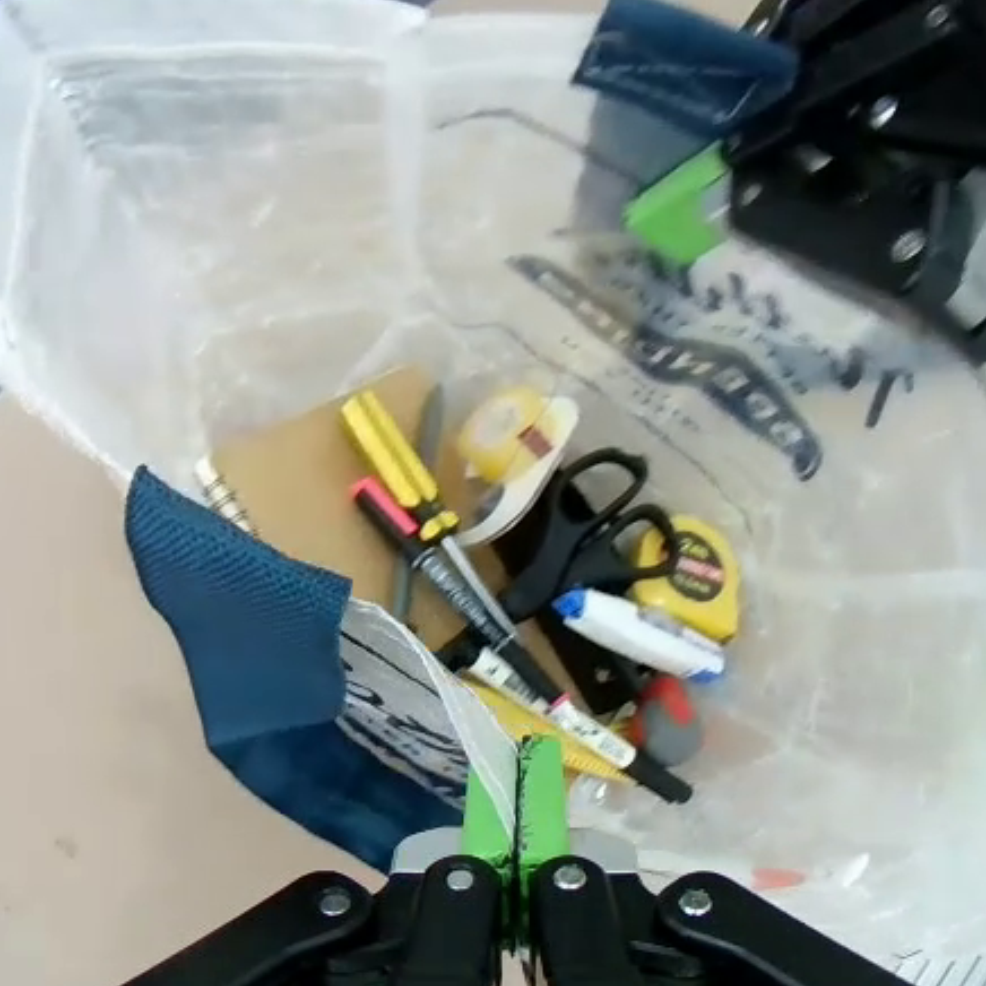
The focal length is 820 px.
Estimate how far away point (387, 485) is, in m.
0.344
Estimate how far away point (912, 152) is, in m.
0.122
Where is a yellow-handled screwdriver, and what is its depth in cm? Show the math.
Location: (369, 424)
Endpoints: (351, 396), (512, 637)
Size in the image = √((512 - 351)² + (637 - 396)²) = 290 px
Real size ≈ 12.3 cm
Distance = focal length × real size / size in the image = 820 × 12.3 / 290 = 34.8 cm
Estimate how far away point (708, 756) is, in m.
0.410
